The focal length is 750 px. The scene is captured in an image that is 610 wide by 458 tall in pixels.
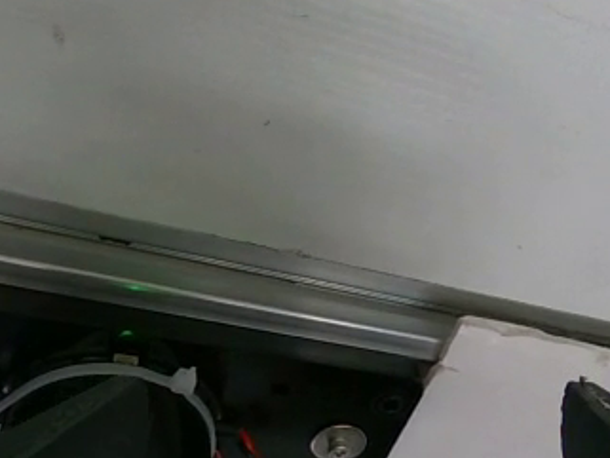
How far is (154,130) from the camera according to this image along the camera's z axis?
20.2 centimetres

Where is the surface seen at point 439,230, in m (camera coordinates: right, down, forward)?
(0.041, 0.001, 0.226)

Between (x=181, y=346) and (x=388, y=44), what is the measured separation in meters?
0.110

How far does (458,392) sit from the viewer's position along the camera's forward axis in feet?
0.857

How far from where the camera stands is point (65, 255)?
22.3cm

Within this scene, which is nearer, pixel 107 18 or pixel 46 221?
pixel 107 18

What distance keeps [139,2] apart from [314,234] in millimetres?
79

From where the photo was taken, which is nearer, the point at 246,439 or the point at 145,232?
the point at 145,232

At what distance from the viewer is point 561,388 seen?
26.5 cm

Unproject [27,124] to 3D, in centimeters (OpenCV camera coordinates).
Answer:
(-6.9, -2.6, 19.9)

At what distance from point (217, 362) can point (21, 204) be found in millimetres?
74

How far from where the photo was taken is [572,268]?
0.784 feet

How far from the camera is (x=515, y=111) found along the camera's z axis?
0.206 meters

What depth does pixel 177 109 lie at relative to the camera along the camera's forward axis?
0.199m

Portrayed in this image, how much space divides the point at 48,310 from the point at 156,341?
1.27 inches

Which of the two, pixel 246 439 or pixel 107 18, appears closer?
pixel 107 18

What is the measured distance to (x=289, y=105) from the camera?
0.658ft

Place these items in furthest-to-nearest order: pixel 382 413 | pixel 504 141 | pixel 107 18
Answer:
pixel 382 413, pixel 504 141, pixel 107 18

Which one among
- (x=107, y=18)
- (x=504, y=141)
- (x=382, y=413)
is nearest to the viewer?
(x=107, y=18)

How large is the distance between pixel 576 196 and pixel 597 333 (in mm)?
62

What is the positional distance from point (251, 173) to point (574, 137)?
92 mm

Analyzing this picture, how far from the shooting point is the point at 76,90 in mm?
195

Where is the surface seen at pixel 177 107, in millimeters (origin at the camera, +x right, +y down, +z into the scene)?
(-32, -30, 199)
